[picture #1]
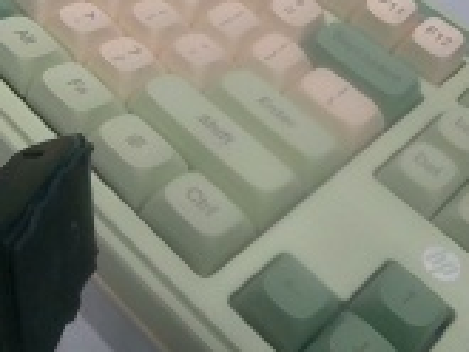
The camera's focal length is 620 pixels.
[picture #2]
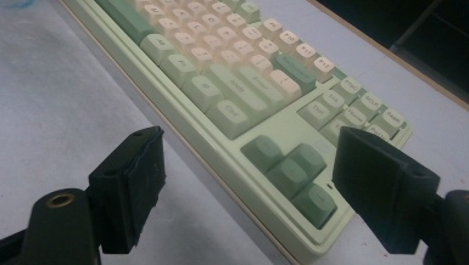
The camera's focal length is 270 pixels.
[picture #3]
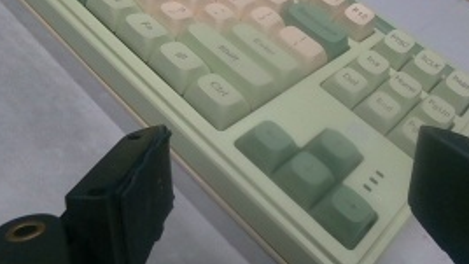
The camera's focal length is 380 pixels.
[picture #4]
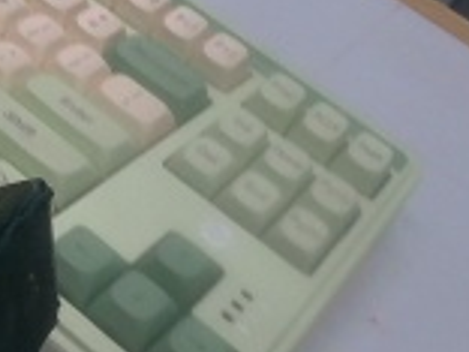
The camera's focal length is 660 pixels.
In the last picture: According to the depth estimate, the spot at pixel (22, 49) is 0.22 m from the camera.
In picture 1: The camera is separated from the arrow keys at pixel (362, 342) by 0.13 m.
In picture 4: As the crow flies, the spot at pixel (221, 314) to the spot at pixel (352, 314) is 0.07 m.
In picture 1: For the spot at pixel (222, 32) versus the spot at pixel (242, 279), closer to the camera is the spot at pixel (242, 279).
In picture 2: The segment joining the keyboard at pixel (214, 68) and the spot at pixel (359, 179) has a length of 0.12 m.
